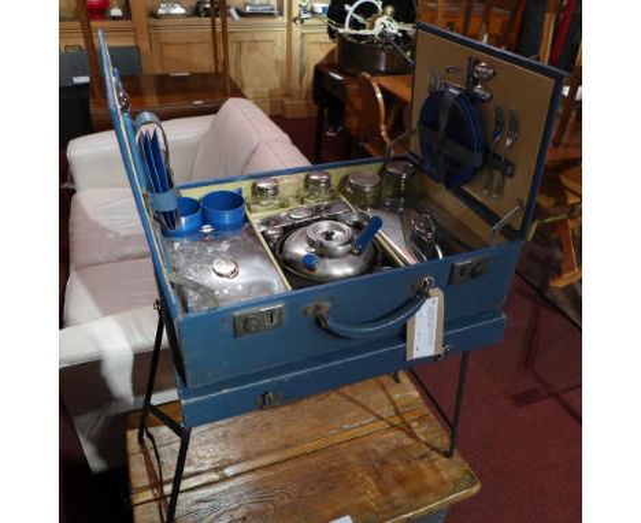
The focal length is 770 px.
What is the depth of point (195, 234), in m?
1.347
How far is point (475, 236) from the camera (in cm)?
140.1
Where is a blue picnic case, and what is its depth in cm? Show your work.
Position in the image: (371, 301)
Endpoints: (174, 355), (560, 92)
Span in pixels = √((560 - 174)² + (355 - 92)²) = 467 px
Physical span ≈ 76.6 cm
Depth = focal length × physical span / span in pixels = 770 × 76.6 / 467 = 126.3 cm
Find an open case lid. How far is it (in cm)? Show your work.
Position in the image: (506, 93)
Endpoints: (454, 33), (525, 236)
Span in pixels = √((525 - 454)² + (236 - 33)²) = 215 px
Physical span ≈ 35.3 cm
Depth = focal length × physical span / span in pixels = 770 × 35.3 / 215 = 126.4 cm
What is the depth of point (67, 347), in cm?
158.7
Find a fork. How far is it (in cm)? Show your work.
Position in the image: (493, 147)
Endpoints: (485, 195), (500, 106)
Span in pixels = √((500 - 485)² + (195 - 106)²) = 90 px
Physical span ≈ 15.2 cm
Depth = focal length × physical span / span in pixels = 770 × 15.2 / 90 = 130.0 cm
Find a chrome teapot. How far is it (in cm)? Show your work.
Position in the image: (330, 249)
Endpoints: (278, 256), (375, 245)
Span in pixels = √((375 - 278)² + (256 - 245)²) = 98 px
Physical span ≈ 16.3 cm
Depth = focal length × physical span / span in pixels = 770 × 16.3 / 98 = 128.1 cm
